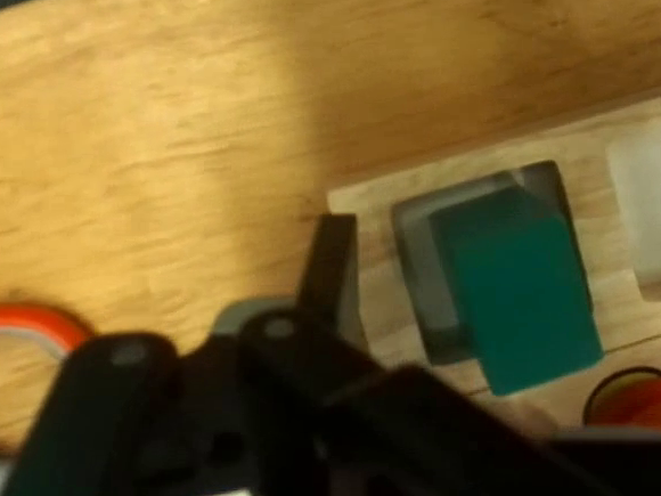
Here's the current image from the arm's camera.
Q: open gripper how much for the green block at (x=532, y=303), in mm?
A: 25
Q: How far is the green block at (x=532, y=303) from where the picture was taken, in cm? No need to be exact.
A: 16
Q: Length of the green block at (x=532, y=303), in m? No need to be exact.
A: 0.04
